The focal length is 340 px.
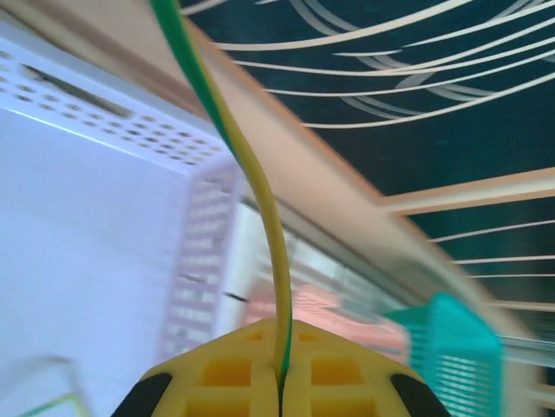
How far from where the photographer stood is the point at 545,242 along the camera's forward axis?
36.5 centimetres

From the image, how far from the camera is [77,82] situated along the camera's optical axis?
22.1cm

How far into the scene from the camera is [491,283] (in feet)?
1.66

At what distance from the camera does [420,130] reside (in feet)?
0.89

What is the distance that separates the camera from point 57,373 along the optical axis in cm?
25.0

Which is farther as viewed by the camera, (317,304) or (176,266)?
(317,304)

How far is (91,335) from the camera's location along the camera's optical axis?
0.27 m

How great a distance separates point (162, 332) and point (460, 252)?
37.0 centimetres

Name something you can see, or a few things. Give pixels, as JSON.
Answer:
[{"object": "yellow-green cable", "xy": [263, 205]}]

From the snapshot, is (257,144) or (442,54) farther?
(257,144)

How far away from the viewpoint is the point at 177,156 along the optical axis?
0.970ft

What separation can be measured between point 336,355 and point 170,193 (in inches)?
10.96

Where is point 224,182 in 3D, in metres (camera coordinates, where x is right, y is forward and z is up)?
(-0.045, 0.299, 0.025)

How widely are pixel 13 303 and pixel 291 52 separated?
0.26 m

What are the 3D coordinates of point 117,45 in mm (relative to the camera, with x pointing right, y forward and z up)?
(-128, 276, 133)

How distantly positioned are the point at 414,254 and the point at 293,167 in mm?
235

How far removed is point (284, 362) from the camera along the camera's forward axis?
0.07m

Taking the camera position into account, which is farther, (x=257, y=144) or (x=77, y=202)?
(x=257, y=144)
